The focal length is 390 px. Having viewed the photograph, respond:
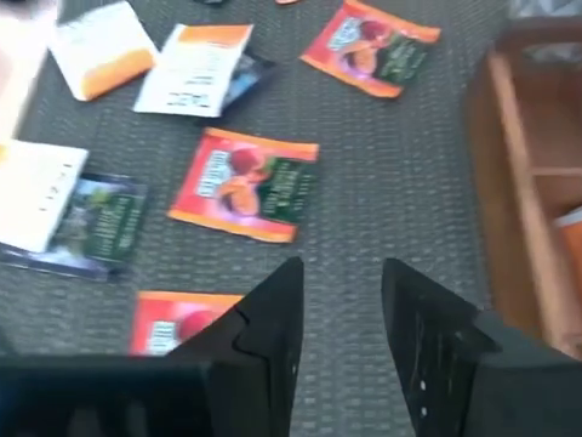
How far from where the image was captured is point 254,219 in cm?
23.3

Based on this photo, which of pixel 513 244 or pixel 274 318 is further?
pixel 513 244

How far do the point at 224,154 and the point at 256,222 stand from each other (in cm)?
5.2

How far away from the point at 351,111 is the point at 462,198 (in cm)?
9.2

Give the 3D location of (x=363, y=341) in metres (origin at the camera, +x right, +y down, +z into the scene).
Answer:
(0.038, 0.064, 0.202)

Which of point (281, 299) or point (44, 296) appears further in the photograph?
point (44, 296)

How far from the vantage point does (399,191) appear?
0.769 ft

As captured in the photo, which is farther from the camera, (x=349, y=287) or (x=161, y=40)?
(x=161, y=40)

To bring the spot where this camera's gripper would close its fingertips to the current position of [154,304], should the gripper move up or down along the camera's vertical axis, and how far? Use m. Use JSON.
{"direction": "down", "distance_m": 0.029}

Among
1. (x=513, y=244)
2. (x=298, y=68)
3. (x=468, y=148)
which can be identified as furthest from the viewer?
(x=298, y=68)

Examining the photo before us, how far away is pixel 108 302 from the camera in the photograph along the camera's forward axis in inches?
8.79

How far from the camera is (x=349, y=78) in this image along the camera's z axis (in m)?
0.269

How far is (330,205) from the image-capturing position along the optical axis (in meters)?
0.235

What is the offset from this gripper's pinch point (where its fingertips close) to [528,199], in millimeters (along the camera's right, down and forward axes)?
(93, -27, 66)

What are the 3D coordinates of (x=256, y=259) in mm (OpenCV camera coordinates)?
(-19, 23, 226)

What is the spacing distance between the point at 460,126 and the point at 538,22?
0.231 ft

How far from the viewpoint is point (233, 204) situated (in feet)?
0.779

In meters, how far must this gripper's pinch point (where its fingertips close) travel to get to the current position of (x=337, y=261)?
0.113

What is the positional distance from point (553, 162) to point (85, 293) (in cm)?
28.1

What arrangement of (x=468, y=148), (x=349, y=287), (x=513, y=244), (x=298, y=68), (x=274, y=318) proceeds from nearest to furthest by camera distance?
(x=274, y=318) → (x=513, y=244) → (x=349, y=287) → (x=468, y=148) → (x=298, y=68)

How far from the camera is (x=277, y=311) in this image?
7.5 cm

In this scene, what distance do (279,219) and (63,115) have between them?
0.578 feet

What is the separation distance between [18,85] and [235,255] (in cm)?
21.8

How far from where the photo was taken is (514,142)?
0.189 m

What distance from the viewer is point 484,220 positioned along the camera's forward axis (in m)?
0.220

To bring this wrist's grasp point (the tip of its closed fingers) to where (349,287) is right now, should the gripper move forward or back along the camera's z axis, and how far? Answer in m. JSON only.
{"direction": "forward", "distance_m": 0.106}

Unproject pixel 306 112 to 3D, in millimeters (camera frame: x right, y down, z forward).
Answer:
(10, -71, 264)
